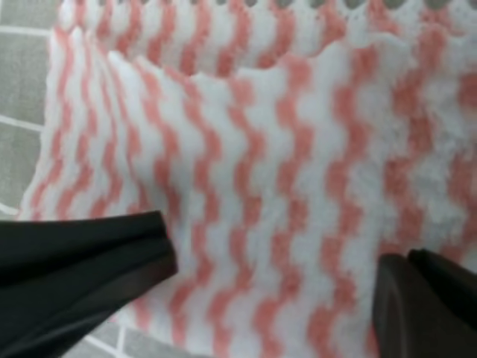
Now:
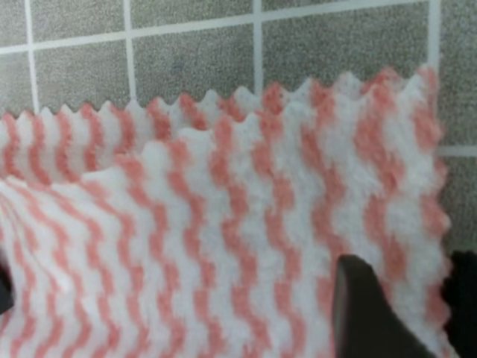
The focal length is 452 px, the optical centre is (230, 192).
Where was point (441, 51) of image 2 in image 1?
out of view
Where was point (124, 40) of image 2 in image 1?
out of view
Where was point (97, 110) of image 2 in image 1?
[250, 4]
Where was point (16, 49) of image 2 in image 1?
out of view
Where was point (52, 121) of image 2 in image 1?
[188, 12]
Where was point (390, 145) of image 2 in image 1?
out of view
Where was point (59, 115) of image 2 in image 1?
[199, 5]
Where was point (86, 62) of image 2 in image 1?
out of view
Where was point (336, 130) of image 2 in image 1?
out of view
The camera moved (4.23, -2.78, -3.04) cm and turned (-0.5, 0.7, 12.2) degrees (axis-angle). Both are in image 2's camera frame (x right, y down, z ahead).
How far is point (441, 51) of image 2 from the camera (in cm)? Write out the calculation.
Match in image 1: out of view, so can't triangulate
Estimated depth ~ 12.0 cm
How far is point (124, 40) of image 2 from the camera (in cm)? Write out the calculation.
Match in image 1: out of view, so can't triangulate
Estimated depth ~ 16.0 cm
